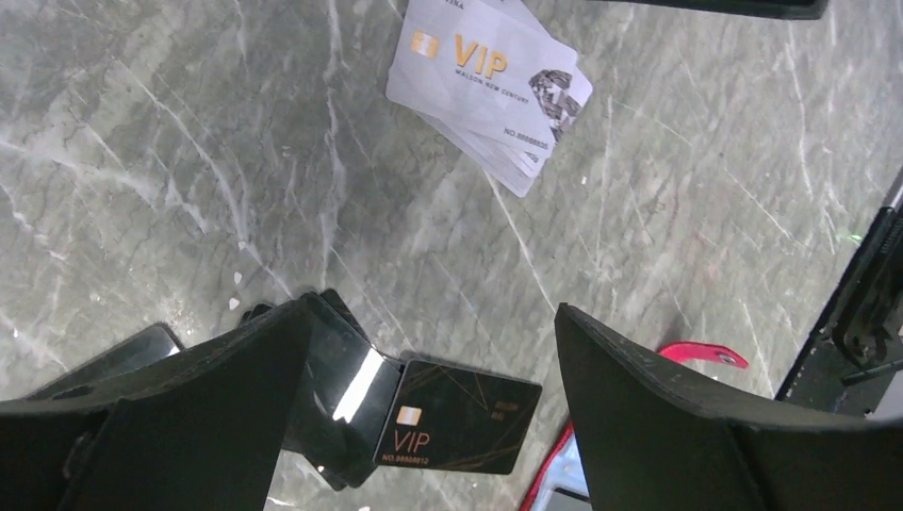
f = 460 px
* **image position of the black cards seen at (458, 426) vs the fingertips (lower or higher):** lower
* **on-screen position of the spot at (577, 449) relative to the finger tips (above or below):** below
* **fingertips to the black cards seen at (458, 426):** 0.109 m
